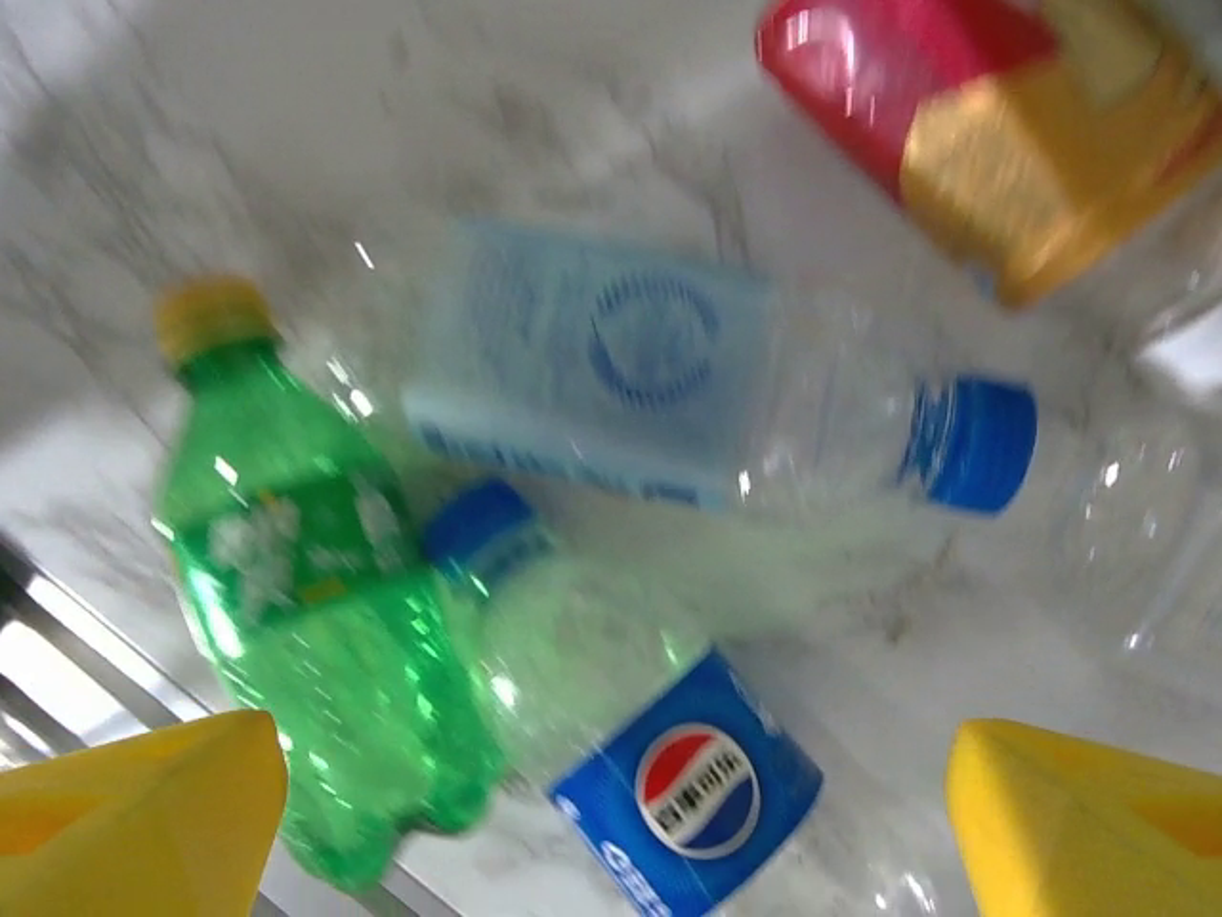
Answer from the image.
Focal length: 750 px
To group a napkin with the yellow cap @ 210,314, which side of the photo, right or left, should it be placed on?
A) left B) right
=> A)
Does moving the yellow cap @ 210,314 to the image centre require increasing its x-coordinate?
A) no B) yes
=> B)
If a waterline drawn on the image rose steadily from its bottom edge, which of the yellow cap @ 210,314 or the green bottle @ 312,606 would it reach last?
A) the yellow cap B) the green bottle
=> A)
